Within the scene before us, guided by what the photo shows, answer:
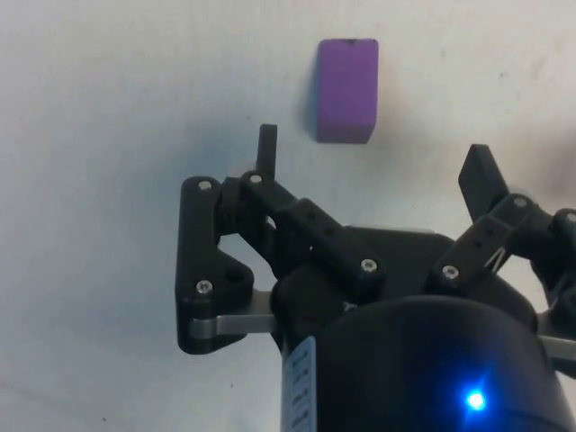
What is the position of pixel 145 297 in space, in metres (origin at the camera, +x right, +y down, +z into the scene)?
(-0.101, 0.050, 0.385)

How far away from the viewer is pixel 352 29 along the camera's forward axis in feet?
0.882

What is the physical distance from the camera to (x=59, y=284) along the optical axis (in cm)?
37.9

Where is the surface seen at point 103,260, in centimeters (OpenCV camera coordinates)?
(-12.3, 2.3, 36.4)

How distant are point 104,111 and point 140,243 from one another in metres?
0.093

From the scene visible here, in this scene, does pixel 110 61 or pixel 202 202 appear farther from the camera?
pixel 110 61

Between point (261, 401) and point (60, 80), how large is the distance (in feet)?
0.977

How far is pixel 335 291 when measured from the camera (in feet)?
0.463

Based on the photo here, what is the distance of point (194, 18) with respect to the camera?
0.267 m

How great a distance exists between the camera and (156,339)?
0.413 metres

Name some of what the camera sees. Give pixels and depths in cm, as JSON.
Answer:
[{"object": "block", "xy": [346, 88], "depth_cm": 26.6}]

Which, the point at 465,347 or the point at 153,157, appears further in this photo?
the point at 153,157

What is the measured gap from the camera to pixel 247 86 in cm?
28.7

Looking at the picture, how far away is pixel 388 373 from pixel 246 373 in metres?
0.345

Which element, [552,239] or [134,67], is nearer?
[552,239]

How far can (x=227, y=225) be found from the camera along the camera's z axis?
0.594 ft

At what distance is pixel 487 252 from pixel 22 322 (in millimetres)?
363

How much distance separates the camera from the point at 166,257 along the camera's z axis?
362 millimetres
